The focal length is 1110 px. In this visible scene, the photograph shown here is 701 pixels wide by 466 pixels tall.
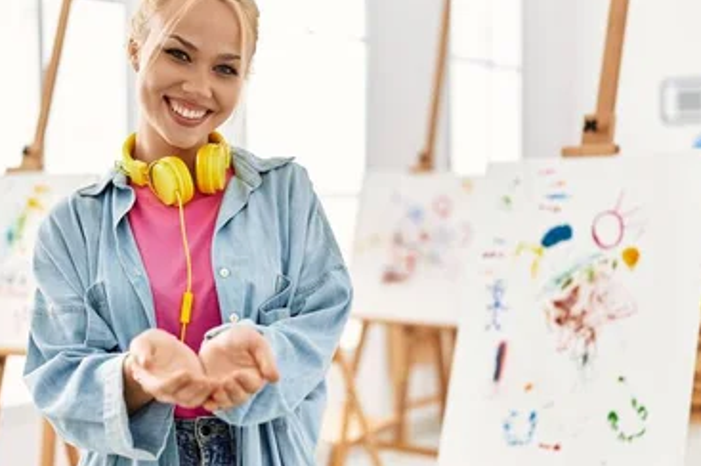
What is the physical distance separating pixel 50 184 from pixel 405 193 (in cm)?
164

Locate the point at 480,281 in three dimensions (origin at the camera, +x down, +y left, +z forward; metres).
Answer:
(0.10, -0.27, 2.33)

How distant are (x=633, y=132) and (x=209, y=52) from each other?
5140 millimetres

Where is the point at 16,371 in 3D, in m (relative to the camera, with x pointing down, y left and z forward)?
(0.46, 1.11, 3.62)

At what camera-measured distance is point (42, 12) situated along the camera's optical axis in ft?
11.7

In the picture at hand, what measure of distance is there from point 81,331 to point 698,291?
1.22m

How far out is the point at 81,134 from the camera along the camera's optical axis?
3.75 m

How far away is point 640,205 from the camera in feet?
7.15

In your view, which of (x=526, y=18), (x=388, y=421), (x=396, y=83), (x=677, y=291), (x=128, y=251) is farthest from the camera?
(x=526, y=18)

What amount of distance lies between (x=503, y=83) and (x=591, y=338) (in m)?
3.80

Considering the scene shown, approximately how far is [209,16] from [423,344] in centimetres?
401

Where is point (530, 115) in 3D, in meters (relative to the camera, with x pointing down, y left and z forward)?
(-0.63, -0.96, 5.99)

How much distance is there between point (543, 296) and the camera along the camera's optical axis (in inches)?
88.2

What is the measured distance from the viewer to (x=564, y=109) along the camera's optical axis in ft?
20.6

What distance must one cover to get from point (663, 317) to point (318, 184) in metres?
2.74

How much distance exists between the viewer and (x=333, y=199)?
4762 millimetres

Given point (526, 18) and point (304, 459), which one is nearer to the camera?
point (304, 459)

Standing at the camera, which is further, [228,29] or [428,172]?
[428,172]

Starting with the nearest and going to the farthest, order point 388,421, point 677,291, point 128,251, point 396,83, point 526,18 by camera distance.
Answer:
point 128,251 → point 677,291 → point 388,421 → point 396,83 → point 526,18

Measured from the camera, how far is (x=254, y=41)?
1404 millimetres

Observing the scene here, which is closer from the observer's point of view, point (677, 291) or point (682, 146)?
point (677, 291)

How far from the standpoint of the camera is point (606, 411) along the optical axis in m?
2.09

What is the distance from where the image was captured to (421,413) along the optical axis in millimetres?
5288
